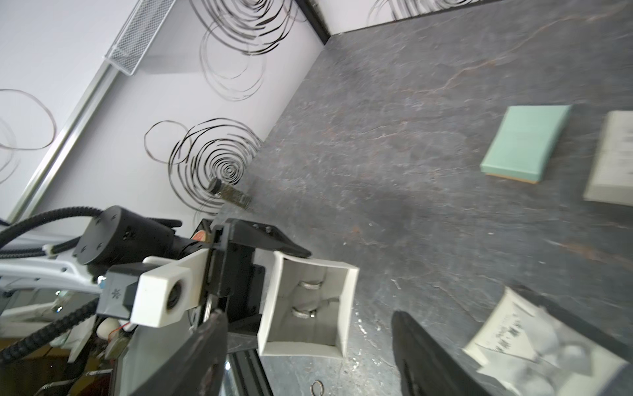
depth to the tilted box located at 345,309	0.19 meters
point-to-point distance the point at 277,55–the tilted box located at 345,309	0.75 meters
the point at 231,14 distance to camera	0.62 meters
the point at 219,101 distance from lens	0.68 meters
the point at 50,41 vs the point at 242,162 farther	the point at 242,162
